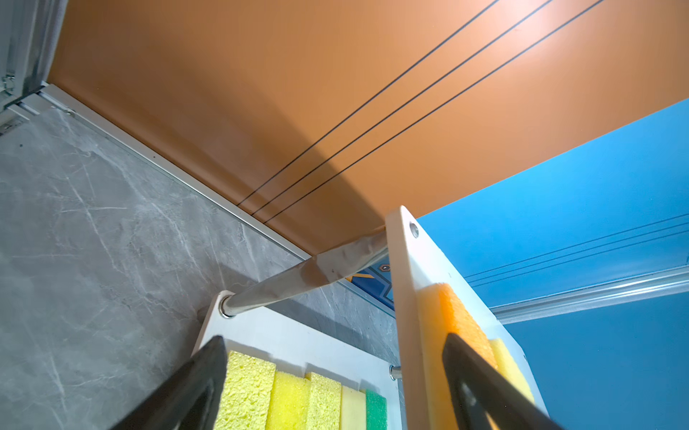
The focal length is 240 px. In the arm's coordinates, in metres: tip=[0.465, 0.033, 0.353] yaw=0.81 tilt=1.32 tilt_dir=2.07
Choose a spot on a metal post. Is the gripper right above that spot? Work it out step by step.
Metal post: pixel (343, 260)
Going straight down, the gripper lands at: (88, 406)
Error right in the image ≈ 0.086 m
Error up in the image ≈ 0.095 m
Image right, in the arm's axes = (cos(yaw), sin(yaw)) = (cos(0.81), sin(0.81)) = (0.689, 0.724)
Image up, in the arm's axes = (-sin(yaw), cos(yaw)) = (-0.724, 0.689)
Move = error right × image right + error up × image up = 0.086 × (0.689, 0.724) + 0.095 × (-0.724, 0.689) = (-0.010, 0.128) m
Target = tip + move = (0.465, 0.033) + (-0.010, 0.128) = (0.455, 0.161) m
Distance to move = √((-0.010)² + 0.128²) = 0.128 m
Lined up (within 0.02 m)? 0.128 ≥ 0.02, so no
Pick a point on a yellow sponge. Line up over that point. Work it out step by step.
Yellow sponge: pixel (288, 411)
Going straight down, the gripper lands at: (88, 406)
Error right in the image ≈ 0.204 m
Error up in the image ≈ -0.001 m
Image right, in the arm's axes = (cos(yaw), sin(yaw)) = (cos(0.81), sin(0.81)) = (0.689, 0.724)
Image up, in the arm's axes = (-sin(yaw), cos(yaw)) = (-0.724, 0.689)
Move = error right × image right + error up × image up = 0.204 × (0.689, 0.724) + (-0.001) × (-0.724, 0.689) = (0.141, 0.147) m
Target = tip + move = (0.465, 0.033) + (0.141, 0.147) = (0.606, 0.180) m
Distance to move = √(0.141² + 0.147²) = 0.204 m
Lined up before moving (within 0.02 m)? 0.204 ≥ 0.02, so no
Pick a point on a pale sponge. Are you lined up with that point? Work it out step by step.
Pale sponge: pixel (245, 399)
Going straight down, the gripper lands at: (88, 406)
Error right in the image ≈ 0.135 m
Error up in the image ≈ 0.008 m
Image right, in the arm's axes = (cos(yaw), sin(yaw)) = (cos(0.81), sin(0.81)) = (0.689, 0.724)
Image up, in the arm's axes = (-sin(yaw), cos(yaw)) = (-0.724, 0.689)
Move = error right × image right + error up × image up = 0.135 × (0.689, 0.724) + 0.008 × (-0.724, 0.689) = (0.087, 0.103) m
Target = tip + move = (0.465, 0.033) + (0.087, 0.103) = (0.552, 0.136) m
Distance to move = √(0.087² + 0.103²) = 0.135 m
Lined up (within 0.02 m)? 0.135 ≥ 0.02, so no
